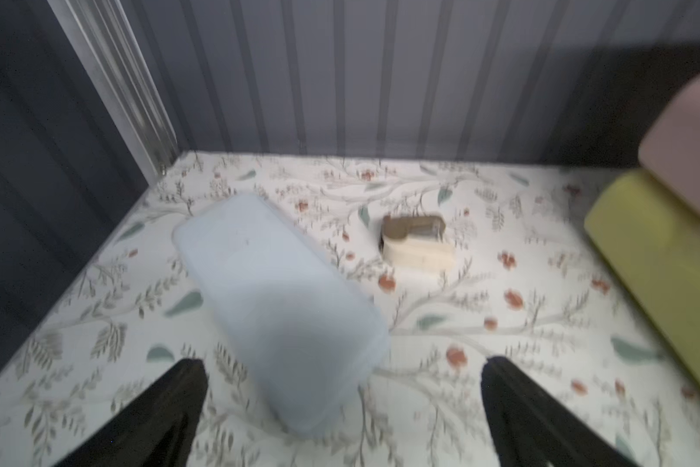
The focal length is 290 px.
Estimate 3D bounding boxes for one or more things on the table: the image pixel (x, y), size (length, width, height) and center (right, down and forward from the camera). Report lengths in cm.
- small beige stapler: [418, 242], [6.1, 4.3, 2.5], [5.9, 1.0, 27.3] cm

